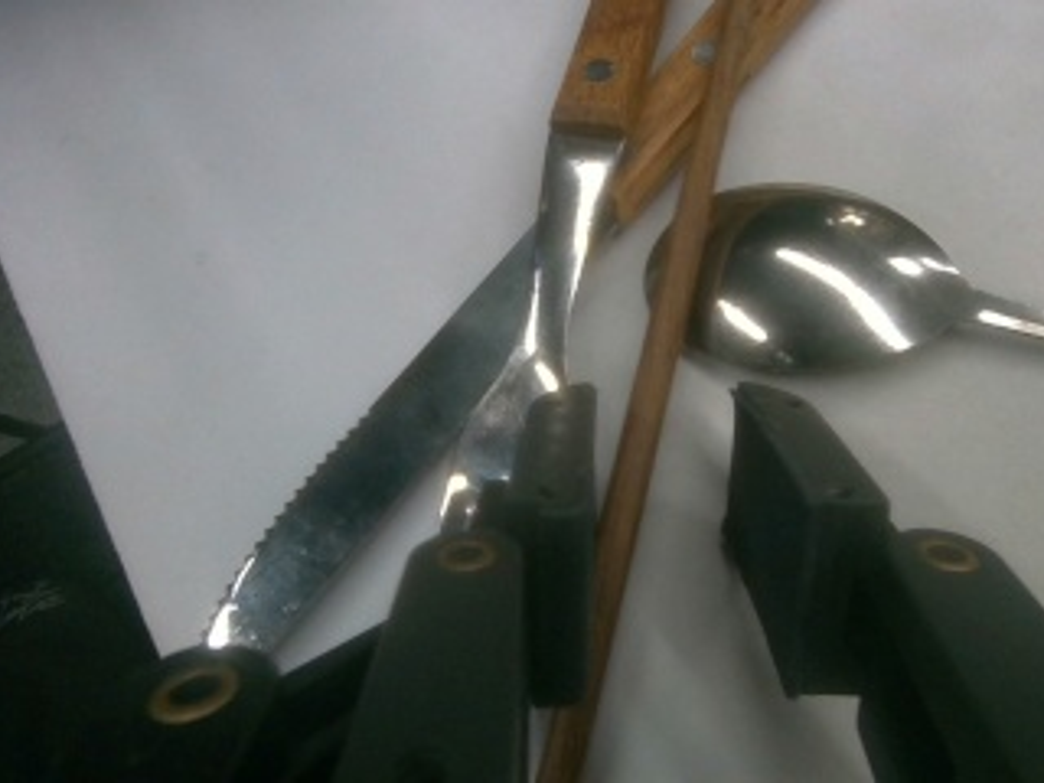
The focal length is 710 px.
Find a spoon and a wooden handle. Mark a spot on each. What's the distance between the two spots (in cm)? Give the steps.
Spoon: at (833, 285), depth ≈ 11.9 cm
Wooden handle: at (598, 102), depth ≈ 11.8 cm
Difference across the image ≈ 5.0 cm
Depth difference = 11.9 - 11.8 = 0.1 cm
Distance = sqrt(difference across the image^2 + depth difference^2) = sqrt(5.0^2 + 0.1^2) = 5.0 cm
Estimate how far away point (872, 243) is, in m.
0.12
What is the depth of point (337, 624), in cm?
11.2
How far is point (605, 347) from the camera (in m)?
0.12
